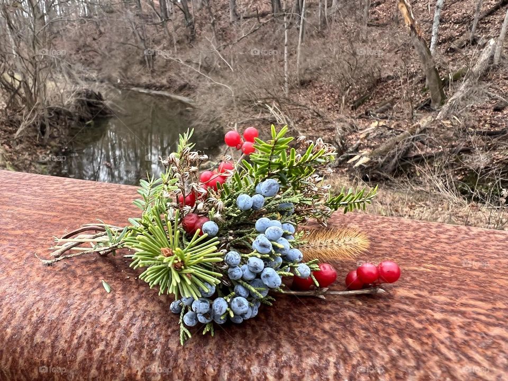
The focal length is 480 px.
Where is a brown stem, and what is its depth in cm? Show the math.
Pixel: (326, 292)
Endpoints: (282, 293), (385, 291)
Apparent size = sqrt((385 - 282)**2 + (293 - 291)**2) = 103 px
True size ~ 4.5 cm
Distance from the camera = focal length * true size / apparent size = 480 * 4.5 / 103 = 21.0 cm
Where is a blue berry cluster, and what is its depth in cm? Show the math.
Pixel: (218, 306)
Endpoints: (170, 309), (260, 303)
Apparent size = sqrt((260 - 170)**2 + (309 - 303)**2) = 90 px
True size ~ 3.5 cm
Distance from the camera = focal length * true size / apparent size = 480 * 3.5 / 90 = 18.7 cm
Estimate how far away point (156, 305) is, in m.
0.20
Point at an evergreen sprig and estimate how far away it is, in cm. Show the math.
Pixel: (173, 255)
Endpoints: (132, 228), (217, 283)
Apparent size = sqrt((217 - 132)**2 + (283 - 228)**2) = 101 px
True size ~ 3.7 cm
Distance from the camera = focal length * true size / apparent size = 480 * 3.7 / 101 = 17.6 cm
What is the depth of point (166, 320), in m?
0.20
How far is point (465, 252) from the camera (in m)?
0.24
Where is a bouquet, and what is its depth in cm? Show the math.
Pixel: (236, 228)
Endpoints: (45, 260), (371, 199)
Apparent size = sqrt((371 - 45)**2 + (260 - 199)**2) = 332 px
True size ~ 13.7 cm
Distance from the camera = focal length * true size / apparent size = 480 * 13.7 / 332 = 19.8 cm
